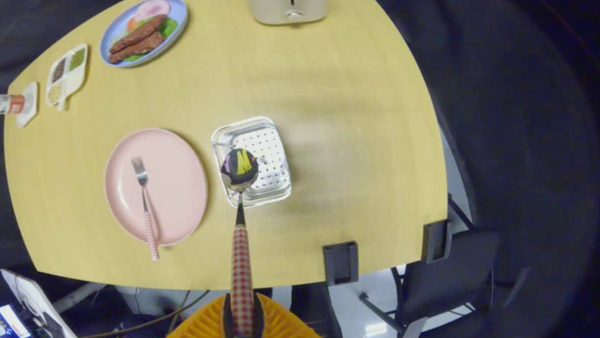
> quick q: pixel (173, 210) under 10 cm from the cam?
No
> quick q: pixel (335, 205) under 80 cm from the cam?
Yes
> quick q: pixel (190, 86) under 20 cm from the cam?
No
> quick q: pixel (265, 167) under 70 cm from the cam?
Yes
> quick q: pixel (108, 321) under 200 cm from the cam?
Yes
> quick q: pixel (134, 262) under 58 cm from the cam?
Yes
